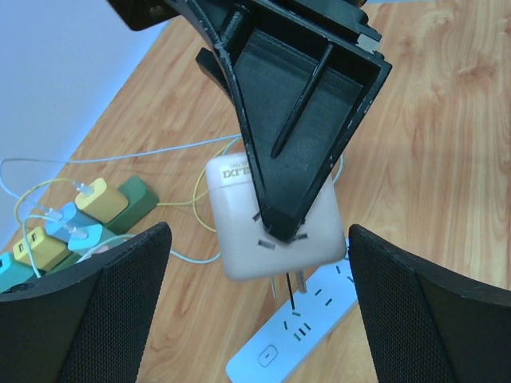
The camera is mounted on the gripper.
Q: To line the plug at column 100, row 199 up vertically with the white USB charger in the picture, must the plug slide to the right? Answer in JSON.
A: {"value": "yes"}
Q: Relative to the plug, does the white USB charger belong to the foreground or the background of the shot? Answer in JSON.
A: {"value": "the foreground"}
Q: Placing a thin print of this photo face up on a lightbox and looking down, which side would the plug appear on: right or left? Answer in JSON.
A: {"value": "left"}
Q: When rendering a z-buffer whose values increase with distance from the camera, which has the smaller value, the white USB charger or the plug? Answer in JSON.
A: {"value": "the white USB charger"}
